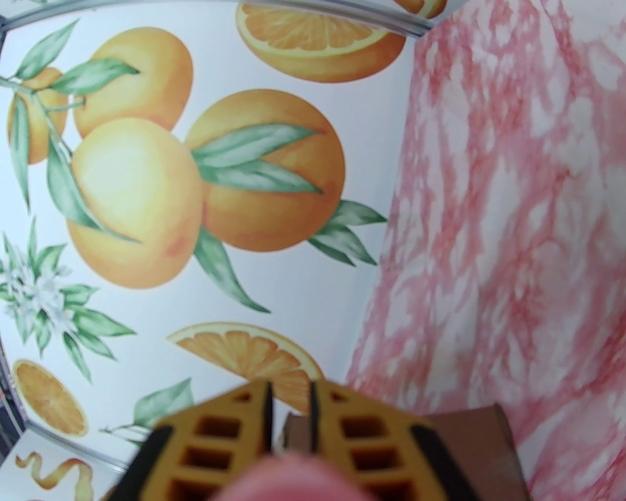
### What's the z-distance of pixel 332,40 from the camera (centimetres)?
47.3 cm or so.

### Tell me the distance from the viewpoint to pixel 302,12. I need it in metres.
Close to 0.458 m.

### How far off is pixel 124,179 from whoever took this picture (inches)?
Roughly 20.1 in.

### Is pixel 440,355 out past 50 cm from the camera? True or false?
false

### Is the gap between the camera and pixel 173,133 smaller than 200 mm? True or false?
false

